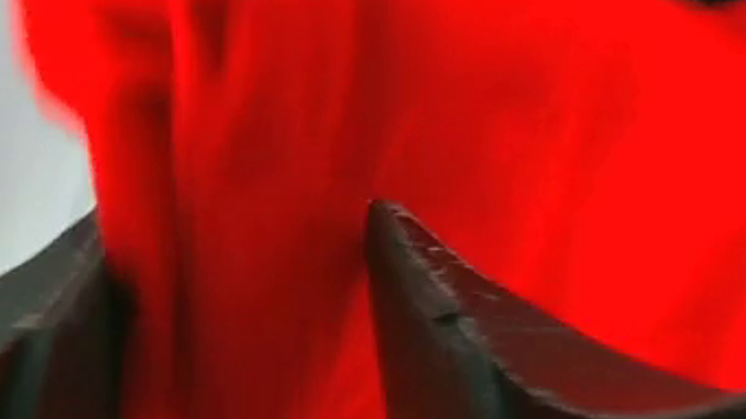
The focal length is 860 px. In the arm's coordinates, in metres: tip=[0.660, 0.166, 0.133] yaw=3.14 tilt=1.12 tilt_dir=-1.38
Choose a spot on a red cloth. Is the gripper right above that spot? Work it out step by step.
Red cloth: pixel (725, 189)
Going straight down, the gripper lands at: (255, 226)
Gap right in the picture: about 0.084 m
Gap up in the picture: about 0.014 m
Picture right, in the arm's axes = (cos(yaw), sin(yaw)) = (cos(3.14), sin(3.14)) = (-1.000, 0.002)
Picture up, in the arm's axes = (-sin(yaw), cos(yaw)) = (-0.002, -1.000)
Move = gap right * picture right + gap up * picture up = 0.084 * (-1.000, 0.002) + 0.014 * (-0.002, -1.000) = (-0.084, -0.014) m
Target = tip + move = (0.660, 0.166) + (-0.084, -0.014) = (0.576, 0.152) m
Distance to move = sqrt((-0.084)^2 + (-0.014)^2) = 0.085 m
Lined up (within 0.02 m)? 0.085 >= 0.02, so no
